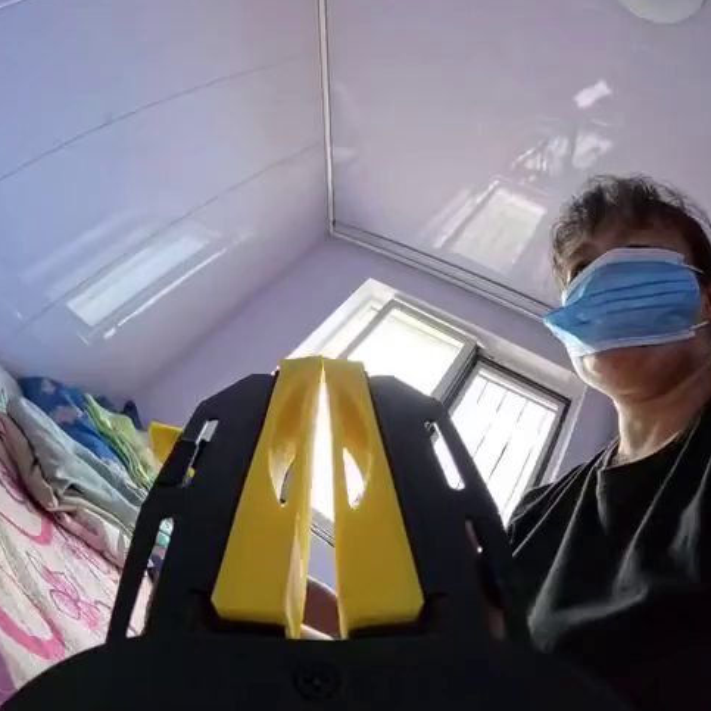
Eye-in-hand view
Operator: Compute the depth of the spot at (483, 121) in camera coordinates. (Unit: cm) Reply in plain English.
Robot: Seen from the camera, the spot at (483, 121) lies at a depth of 210.1 centimetres.
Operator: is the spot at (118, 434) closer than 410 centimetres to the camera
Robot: yes
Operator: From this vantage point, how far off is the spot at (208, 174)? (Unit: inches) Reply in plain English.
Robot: From the viewpoint of this photo, the spot at (208, 174) is 83.6 inches away.
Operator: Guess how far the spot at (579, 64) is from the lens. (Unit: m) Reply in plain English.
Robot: In this image, the depth of the spot at (579, 64) is roughly 1.603 metres.
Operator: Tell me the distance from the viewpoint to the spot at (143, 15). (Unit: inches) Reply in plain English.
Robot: From the viewpoint of this photo, the spot at (143, 15) is 52.7 inches away.
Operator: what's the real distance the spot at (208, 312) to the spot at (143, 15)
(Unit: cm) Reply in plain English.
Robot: Taking depth into account, the spot at (208, 312) and the spot at (143, 15) are 184.0 centimetres apart.
